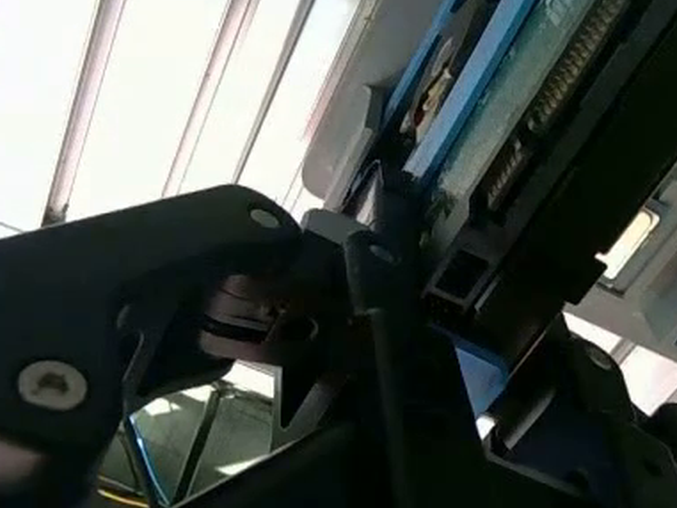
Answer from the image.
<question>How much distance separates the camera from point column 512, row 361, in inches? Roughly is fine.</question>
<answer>5 inches</answer>
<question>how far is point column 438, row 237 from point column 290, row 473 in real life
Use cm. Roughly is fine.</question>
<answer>5 centimeters</answer>
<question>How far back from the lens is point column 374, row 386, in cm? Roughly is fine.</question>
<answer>8 centimeters</answer>
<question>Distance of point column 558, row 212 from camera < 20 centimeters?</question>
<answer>yes</answer>
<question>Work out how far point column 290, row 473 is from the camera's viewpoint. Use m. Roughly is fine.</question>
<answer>0.08 meters</answer>
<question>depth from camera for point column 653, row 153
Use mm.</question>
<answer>96 millimeters</answer>
